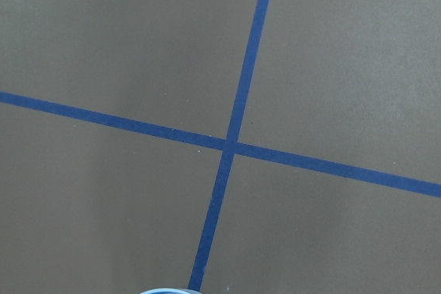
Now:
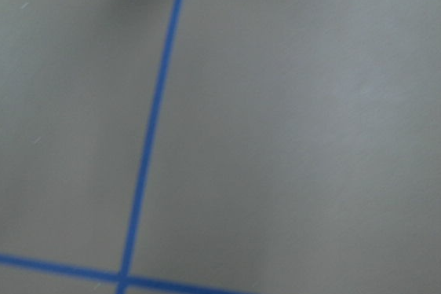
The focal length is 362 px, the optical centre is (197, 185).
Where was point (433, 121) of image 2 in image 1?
out of view
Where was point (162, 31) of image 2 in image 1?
out of view
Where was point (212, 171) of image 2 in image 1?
[307, 61]
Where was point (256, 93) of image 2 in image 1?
out of view
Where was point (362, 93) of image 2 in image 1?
out of view
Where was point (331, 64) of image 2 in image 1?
out of view
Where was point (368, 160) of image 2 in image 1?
out of view
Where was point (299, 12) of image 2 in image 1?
out of view
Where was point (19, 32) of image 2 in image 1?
out of view
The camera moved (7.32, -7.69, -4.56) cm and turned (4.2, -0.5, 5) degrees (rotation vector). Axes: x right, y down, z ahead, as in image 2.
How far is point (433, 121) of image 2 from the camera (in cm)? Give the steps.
In image 1: out of view, so can't triangulate
Depth ≈ 33.5 cm
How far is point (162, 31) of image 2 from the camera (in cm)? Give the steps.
In image 1: out of view, so can't triangulate
Depth ≈ 40.2 cm
